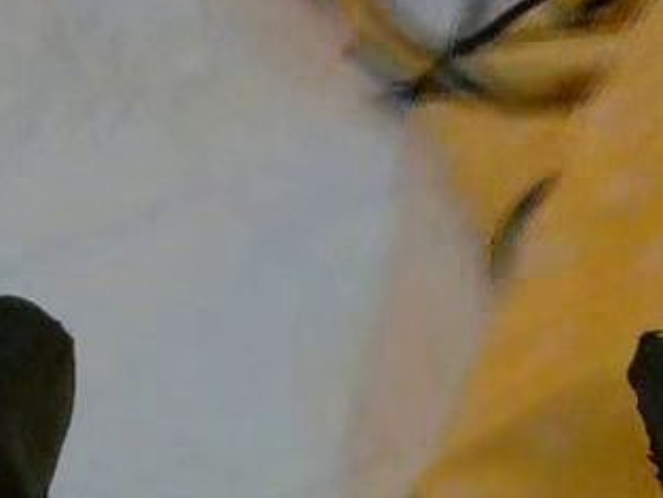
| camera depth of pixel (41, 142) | 0.34 metres. |
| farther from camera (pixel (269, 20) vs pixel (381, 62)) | Pixel (269, 20). |
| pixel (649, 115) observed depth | 0.21 metres. |
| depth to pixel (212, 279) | 0.28 metres. |
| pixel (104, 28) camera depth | 0.39 metres. |
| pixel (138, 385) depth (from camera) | 0.26 metres. |
